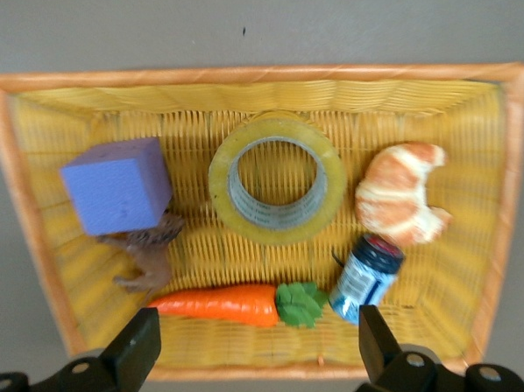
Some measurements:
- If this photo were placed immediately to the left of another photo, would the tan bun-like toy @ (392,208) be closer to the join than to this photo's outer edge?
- Yes.
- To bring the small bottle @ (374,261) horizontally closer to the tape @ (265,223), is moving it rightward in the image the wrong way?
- Yes.
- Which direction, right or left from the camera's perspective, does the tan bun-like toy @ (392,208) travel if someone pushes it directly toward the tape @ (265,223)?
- Left.
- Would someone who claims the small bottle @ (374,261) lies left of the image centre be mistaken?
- Yes.
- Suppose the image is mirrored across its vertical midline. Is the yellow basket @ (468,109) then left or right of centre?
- Left.
